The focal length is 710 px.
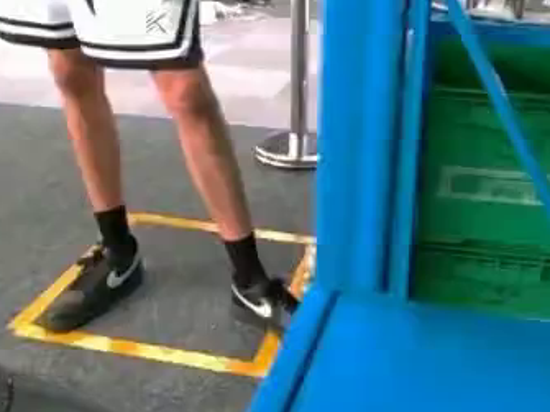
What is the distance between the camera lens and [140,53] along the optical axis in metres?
1.273

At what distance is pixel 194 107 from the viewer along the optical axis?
1328 mm

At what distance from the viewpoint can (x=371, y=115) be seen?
0.860 feet

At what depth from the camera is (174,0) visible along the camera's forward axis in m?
1.249

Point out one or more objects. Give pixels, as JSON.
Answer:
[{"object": "green crate", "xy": [509, 192]}]

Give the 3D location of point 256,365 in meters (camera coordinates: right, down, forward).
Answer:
(-0.031, 0.309, 1.382)

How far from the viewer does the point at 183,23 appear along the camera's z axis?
49.79 inches

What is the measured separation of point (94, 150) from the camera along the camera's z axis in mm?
1485

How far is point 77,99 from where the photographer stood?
1.428m

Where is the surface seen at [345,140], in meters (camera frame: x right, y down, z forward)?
(0.027, -0.025, 0.267)

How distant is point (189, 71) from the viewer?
4.270ft
